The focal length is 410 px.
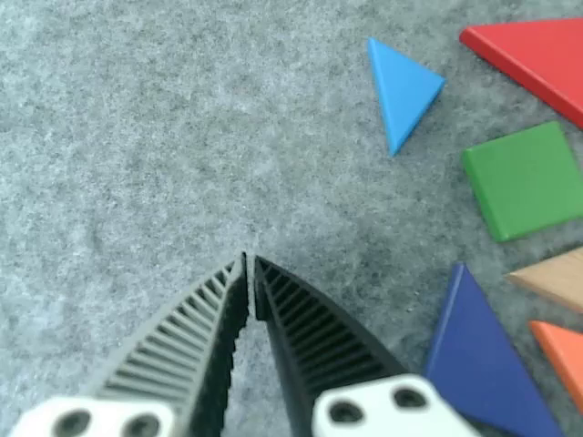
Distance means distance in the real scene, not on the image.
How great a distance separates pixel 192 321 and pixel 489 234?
10.4 centimetres

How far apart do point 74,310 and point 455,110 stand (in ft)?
0.508

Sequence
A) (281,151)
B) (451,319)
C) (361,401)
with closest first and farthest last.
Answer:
(361,401) < (451,319) < (281,151)

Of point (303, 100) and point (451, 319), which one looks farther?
point (303, 100)

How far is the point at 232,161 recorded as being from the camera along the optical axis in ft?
0.505

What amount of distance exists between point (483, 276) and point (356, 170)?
0.056 m

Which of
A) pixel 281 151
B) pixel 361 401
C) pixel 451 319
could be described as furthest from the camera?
pixel 281 151

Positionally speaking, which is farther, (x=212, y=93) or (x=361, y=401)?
(x=212, y=93)

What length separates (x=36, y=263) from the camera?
151 mm

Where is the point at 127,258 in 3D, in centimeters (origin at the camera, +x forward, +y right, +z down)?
(15.0, -5.6, 1.6)

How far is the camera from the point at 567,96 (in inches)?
5.54

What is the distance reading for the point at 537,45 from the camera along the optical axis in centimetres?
14.6

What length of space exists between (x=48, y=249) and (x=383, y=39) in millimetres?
148

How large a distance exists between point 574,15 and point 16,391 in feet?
0.815

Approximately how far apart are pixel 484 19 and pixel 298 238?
11.1cm

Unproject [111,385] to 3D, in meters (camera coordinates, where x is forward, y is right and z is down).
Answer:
(0.080, -0.033, 0.033)

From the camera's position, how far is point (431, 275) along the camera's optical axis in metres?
0.142

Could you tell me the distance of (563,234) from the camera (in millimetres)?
143

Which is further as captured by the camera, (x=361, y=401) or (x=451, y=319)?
(x=451, y=319)

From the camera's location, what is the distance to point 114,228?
152mm

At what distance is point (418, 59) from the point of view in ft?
0.517

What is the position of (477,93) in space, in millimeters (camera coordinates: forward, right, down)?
(154, 72, -45)

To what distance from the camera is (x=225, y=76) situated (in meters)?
0.161
